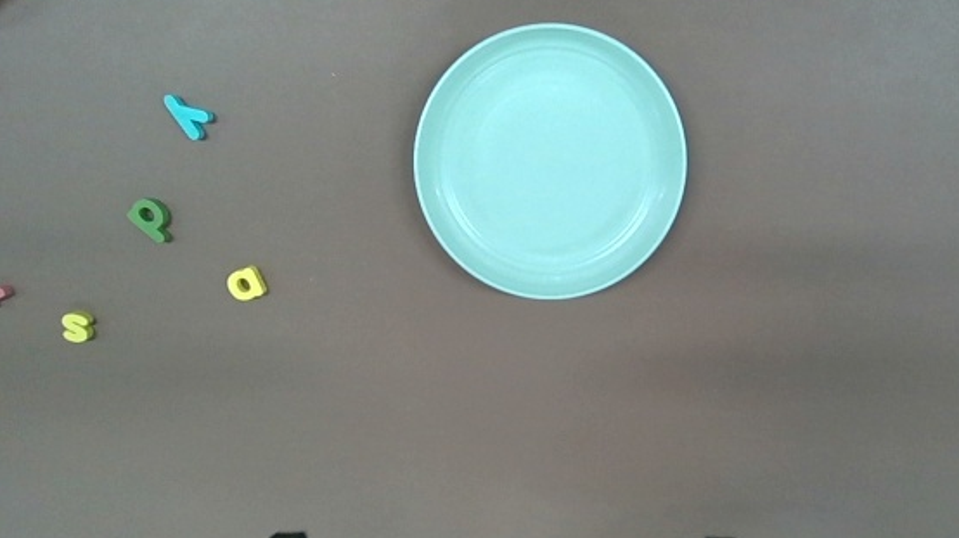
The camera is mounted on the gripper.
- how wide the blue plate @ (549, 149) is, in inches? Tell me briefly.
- 7.8 inches, roughly.
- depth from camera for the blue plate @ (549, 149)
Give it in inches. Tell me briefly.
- About 19.8 inches from the camera.
